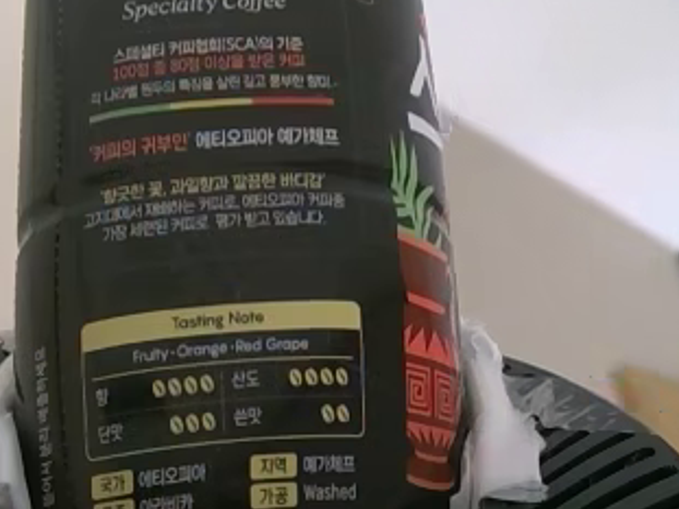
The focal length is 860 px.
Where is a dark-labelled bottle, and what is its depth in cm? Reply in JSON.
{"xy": [225, 271], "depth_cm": 9.8}
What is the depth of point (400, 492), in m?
0.10
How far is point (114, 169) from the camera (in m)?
0.10
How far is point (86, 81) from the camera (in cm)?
10.3
